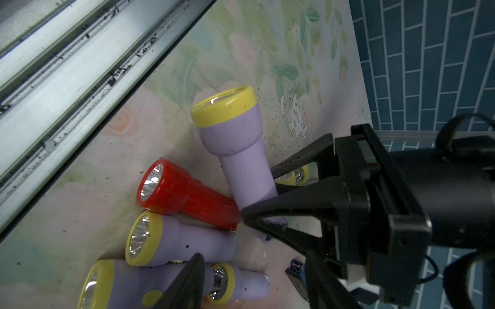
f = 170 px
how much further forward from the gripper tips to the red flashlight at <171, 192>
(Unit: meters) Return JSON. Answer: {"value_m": 0.068}
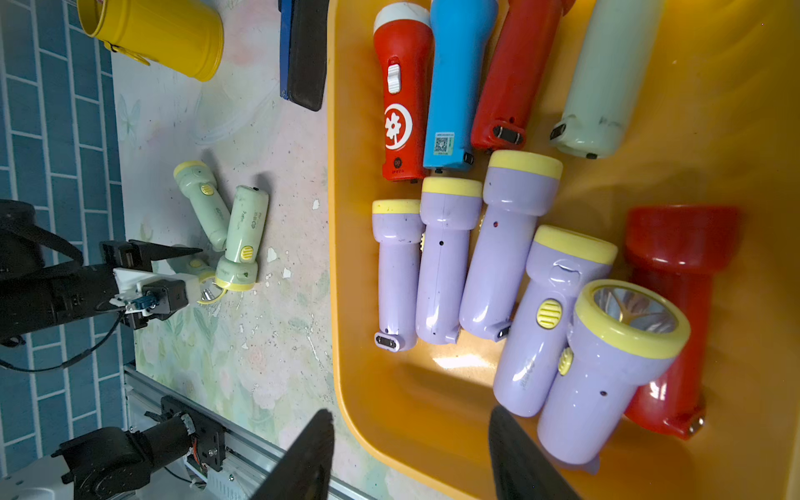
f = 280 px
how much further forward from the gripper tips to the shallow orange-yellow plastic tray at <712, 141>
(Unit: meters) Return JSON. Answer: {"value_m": 0.115}
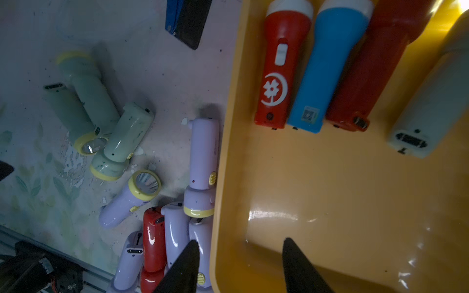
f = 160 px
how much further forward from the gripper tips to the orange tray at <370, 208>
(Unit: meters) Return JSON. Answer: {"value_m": 0.089}
